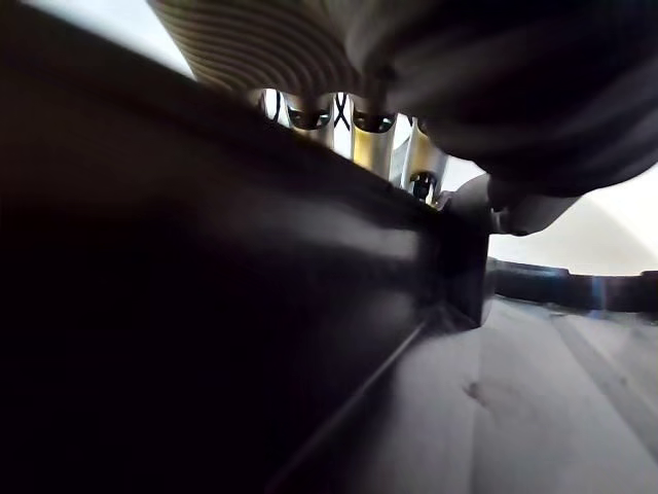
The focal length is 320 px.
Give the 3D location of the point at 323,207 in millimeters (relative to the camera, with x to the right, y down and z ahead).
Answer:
(-3, -13, 71)

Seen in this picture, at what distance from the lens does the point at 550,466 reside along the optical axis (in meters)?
0.10

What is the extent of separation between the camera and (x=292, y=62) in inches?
2.69

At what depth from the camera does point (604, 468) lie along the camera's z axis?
9.9 cm

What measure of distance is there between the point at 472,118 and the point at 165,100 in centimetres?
5.1

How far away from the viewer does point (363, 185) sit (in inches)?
3.14

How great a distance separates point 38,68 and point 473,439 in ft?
0.41

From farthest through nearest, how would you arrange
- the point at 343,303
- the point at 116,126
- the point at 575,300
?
the point at 575,300 > the point at 343,303 > the point at 116,126

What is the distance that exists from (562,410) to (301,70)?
0.463ft

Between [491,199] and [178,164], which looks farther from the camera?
[491,199]

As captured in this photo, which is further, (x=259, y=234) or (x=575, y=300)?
(x=575, y=300)

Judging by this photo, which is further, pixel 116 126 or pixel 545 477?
pixel 545 477

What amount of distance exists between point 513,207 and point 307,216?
2.70 inches

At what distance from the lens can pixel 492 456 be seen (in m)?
0.10

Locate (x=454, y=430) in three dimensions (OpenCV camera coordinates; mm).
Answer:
(36, 50, 99)

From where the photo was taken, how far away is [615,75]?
0.151 ft

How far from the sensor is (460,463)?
0.09 meters

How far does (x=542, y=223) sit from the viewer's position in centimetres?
10.2

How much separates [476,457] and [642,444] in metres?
0.06

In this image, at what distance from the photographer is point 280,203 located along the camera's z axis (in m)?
0.06

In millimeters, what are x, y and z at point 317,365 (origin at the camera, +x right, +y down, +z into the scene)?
(-4, 23, 74)

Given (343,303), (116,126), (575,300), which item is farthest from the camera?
(575,300)
